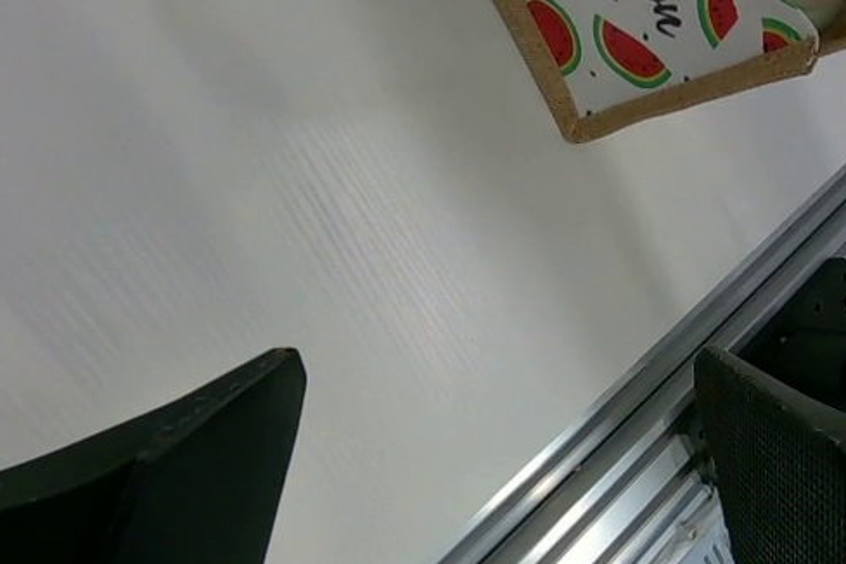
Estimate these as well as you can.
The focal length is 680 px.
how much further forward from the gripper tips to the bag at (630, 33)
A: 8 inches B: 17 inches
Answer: A
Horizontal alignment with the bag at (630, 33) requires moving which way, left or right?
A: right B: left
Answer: A
